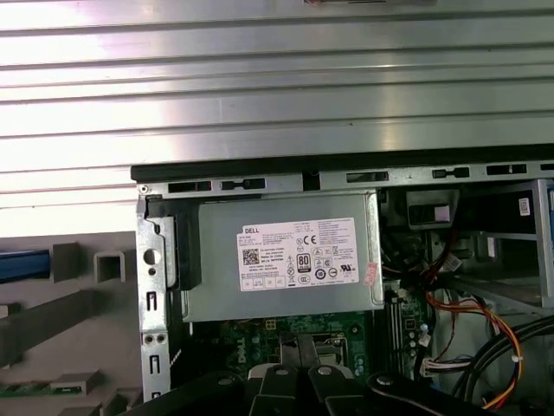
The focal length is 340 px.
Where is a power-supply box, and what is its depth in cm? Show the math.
Location: (286, 255)
Endpoints: (202, 261), (368, 251)
Span in the image = √((368 - 202)² + (261 - 251)²) = 166 px
Actual span ≈ 10.9 cm
Depth = focal length × actual span / span in the image = 340 × 10.9 / 166 = 22.3 cm
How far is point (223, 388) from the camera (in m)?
0.099
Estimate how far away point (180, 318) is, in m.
0.218
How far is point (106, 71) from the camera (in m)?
0.384
